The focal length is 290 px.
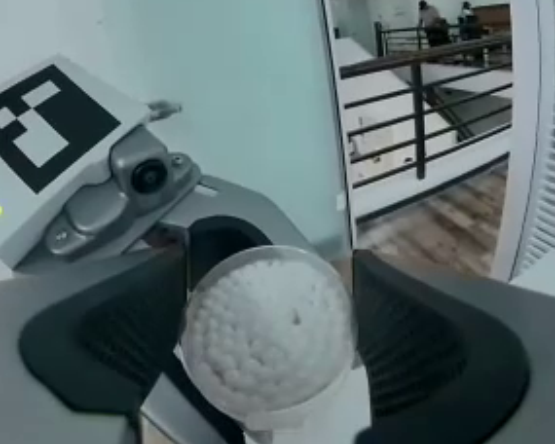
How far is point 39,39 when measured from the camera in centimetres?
78.9

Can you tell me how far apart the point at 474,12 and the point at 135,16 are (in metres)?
4.972

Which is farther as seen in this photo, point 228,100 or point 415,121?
point 415,121

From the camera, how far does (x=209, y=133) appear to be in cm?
116.4

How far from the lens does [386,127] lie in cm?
174.7

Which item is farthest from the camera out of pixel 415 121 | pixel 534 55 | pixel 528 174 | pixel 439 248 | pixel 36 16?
pixel 415 121

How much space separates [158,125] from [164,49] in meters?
0.310

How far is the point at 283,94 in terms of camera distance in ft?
3.794

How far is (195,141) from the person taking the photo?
116.5 centimetres

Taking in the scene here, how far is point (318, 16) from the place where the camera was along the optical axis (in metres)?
1.010

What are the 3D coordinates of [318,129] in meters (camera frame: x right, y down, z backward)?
(0.191, -0.413, -1.290)

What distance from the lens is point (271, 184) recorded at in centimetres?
136.8

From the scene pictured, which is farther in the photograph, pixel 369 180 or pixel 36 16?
pixel 369 180

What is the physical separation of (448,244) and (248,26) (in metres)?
1.530

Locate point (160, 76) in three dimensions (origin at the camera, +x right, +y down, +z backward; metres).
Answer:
(-0.465, -0.536, -0.991)

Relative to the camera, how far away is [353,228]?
5.385ft

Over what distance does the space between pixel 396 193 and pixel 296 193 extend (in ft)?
2.828
